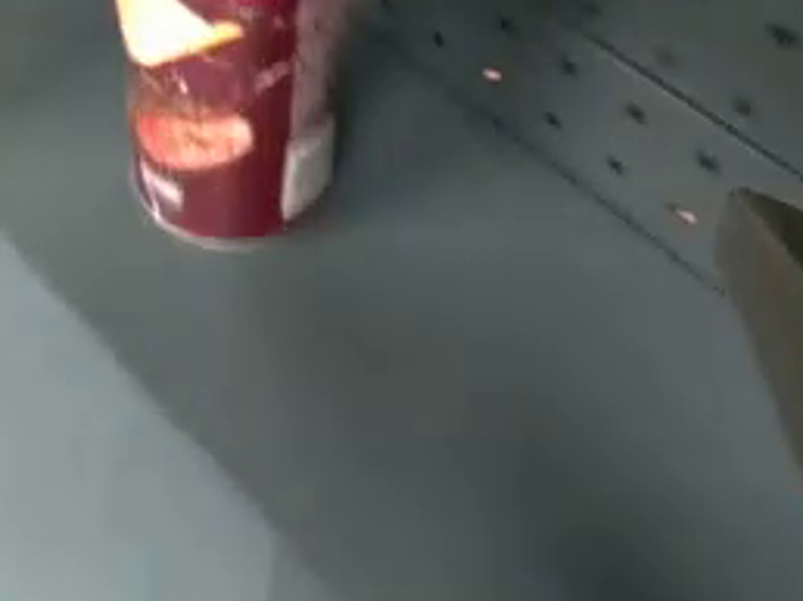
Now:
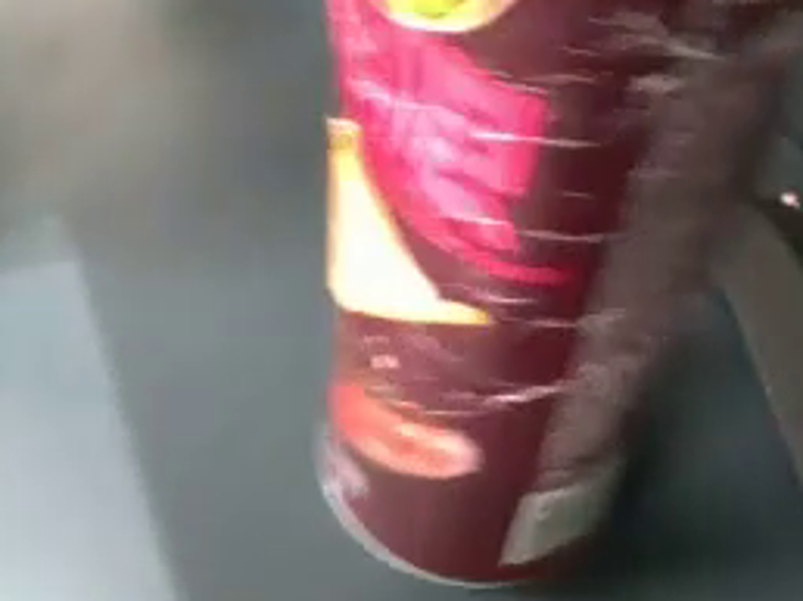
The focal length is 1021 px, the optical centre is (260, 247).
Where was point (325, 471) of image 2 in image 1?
[146, 203]
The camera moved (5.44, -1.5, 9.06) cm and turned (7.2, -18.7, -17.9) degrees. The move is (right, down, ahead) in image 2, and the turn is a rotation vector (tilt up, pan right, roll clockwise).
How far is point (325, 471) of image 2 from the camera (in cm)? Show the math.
Same point in image 1: (146, 203)
Lens distortion: small
With the camera's turn undone = (146, 203) rotated by (-7.2, 18.7, 17.9) degrees = (477, 350)
Parallax in x = 477 - 325 = 152 px
Pixels from centre = 477 - 260 = 217 px
Depth = (focal length * move right - pixels from centre * move ahead) / parallax = (1021 * 5.44 - 217 * 9.06) / 152 = (5554.24 - 1966.02) / 152 = 3588.22 / 152 = 23.6 cm
